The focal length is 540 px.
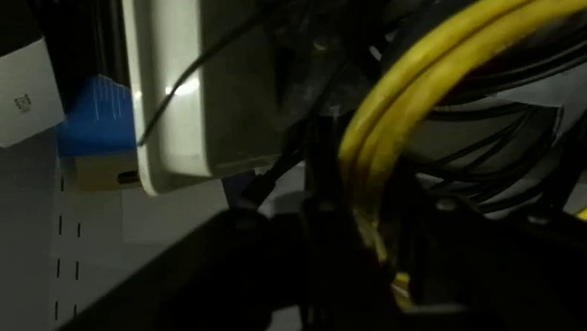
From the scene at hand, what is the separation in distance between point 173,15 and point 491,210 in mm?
266

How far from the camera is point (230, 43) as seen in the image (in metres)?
0.176

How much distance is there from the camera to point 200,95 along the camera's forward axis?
0.158 metres

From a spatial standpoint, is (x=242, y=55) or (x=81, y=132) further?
(x=81, y=132)

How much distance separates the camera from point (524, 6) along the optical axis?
0.422 feet

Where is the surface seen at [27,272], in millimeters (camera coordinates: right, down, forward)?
(-217, 87, 435)

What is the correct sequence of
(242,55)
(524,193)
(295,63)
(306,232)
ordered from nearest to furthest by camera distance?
(306,232) < (242,55) < (295,63) < (524,193)

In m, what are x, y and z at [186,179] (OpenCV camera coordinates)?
(-0.035, 0.004, 0.174)

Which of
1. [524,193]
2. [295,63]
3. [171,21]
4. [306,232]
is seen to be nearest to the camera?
[306,232]

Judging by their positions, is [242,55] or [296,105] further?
[296,105]

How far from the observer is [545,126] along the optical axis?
1.030 ft

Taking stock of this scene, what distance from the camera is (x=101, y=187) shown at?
0.359 m

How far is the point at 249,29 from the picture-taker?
0.631 feet

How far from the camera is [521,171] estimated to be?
12.92 inches

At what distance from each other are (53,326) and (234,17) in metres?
0.391

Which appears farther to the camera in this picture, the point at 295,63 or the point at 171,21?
the point at 295,63

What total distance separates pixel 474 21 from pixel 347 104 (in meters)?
0.132

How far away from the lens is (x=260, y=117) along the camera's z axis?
0.735ft

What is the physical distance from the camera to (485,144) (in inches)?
12.84

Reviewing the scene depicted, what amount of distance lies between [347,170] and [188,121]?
0.050 meters

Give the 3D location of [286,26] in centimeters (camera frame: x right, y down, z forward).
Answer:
(-0.3, -5.6, 21.5)

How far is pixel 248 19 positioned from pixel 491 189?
21.4 centimetres

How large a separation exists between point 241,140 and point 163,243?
0.252m
